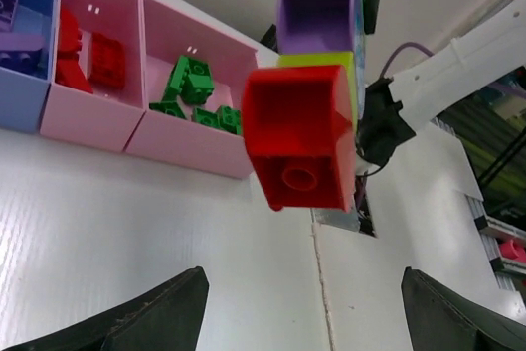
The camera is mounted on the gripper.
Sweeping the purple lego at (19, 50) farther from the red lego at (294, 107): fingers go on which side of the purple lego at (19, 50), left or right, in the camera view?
right

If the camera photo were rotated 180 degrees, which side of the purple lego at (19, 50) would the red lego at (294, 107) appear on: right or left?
left

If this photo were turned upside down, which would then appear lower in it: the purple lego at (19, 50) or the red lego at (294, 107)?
the purple lego

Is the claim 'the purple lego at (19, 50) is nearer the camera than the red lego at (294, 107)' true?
no

